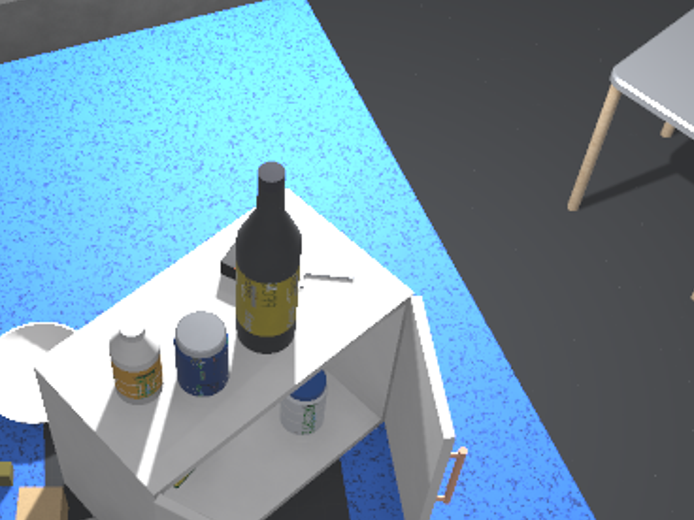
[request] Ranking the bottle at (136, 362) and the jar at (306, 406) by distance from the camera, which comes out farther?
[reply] jar
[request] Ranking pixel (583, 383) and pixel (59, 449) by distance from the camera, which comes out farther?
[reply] pixel (583, 383)
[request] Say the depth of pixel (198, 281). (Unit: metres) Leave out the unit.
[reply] 1.54
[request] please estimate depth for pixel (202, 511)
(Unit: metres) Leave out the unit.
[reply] 1.68
